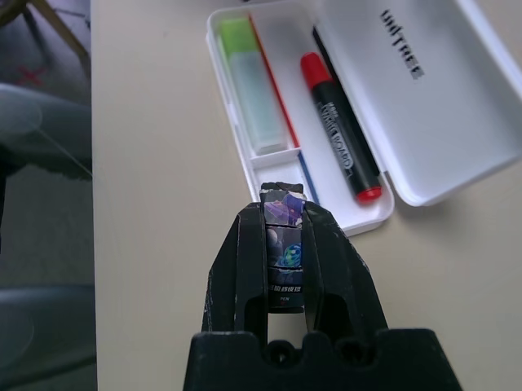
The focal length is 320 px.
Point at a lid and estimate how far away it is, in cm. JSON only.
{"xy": [430, 79], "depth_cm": 17.9}
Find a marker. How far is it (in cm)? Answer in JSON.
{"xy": [364, 185], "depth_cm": 20.8}
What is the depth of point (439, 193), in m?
0.182
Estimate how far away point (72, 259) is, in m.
0.908
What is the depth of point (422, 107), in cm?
18.7
